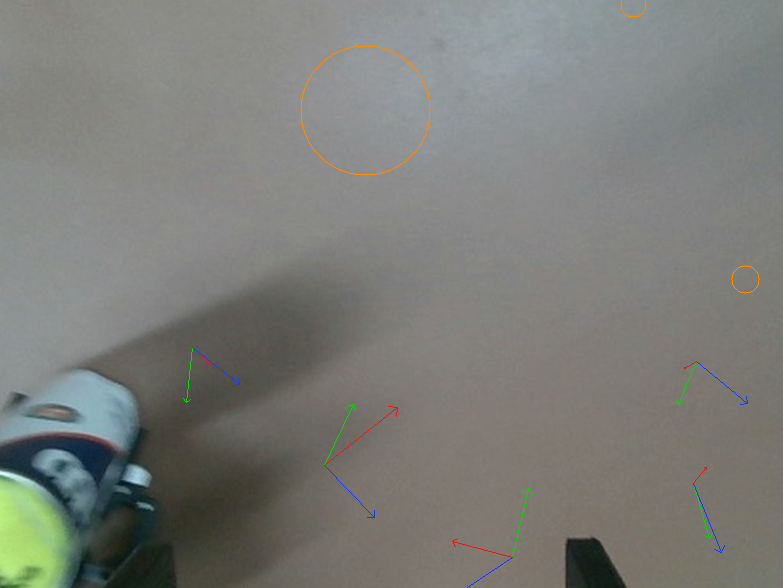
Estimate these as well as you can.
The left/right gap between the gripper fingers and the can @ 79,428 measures 17.7 centimeters to the left.
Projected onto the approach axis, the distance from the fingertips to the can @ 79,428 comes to 20.7 centimeters.
